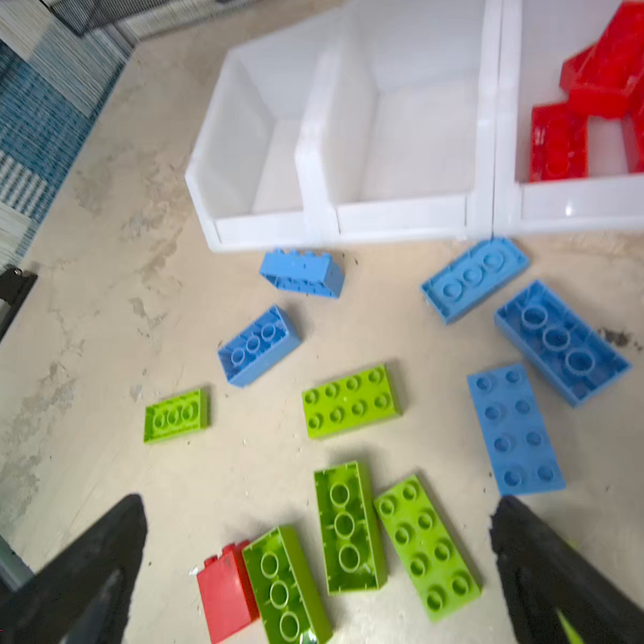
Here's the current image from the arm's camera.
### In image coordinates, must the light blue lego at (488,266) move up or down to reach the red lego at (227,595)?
down

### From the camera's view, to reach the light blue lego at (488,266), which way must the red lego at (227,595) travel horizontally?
right

